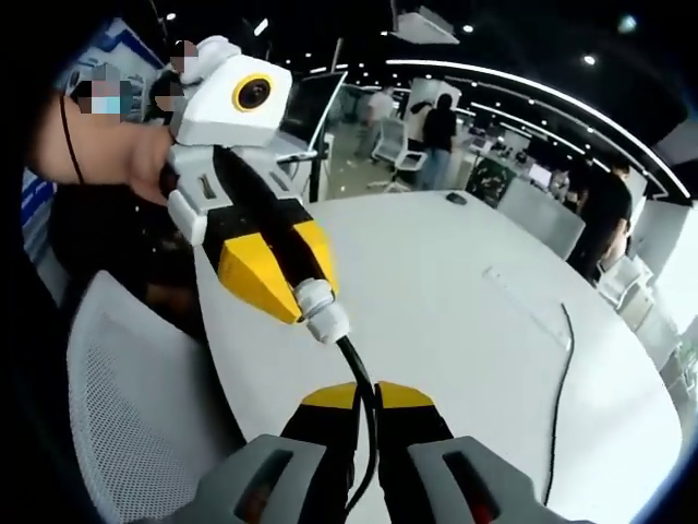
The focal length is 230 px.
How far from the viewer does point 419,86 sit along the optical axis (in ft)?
11.93

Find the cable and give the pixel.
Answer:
(358,372)

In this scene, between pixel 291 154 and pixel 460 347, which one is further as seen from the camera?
pixel 291 154

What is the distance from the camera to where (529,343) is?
14.09 inches

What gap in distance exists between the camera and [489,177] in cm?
225.4

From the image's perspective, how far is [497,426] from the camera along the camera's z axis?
230 mm

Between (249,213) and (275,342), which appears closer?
(249,213)

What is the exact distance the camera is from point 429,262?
50.8cm

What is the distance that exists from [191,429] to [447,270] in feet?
1.82

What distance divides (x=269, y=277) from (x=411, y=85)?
549.7 cm

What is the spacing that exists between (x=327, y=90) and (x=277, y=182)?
1.703ft

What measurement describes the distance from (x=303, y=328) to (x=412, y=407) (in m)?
0.27

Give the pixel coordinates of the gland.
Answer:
(323,312)

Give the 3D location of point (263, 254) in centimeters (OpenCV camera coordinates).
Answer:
(-4.5, -0.8, 10.3)

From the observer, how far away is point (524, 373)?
302 millimetres

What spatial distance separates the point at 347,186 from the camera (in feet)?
9.20

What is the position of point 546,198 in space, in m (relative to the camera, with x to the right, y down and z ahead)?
(0.902, -0.352, 0.795)

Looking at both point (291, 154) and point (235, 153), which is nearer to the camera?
point (235, 153)

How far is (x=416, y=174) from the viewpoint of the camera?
2.95 metres
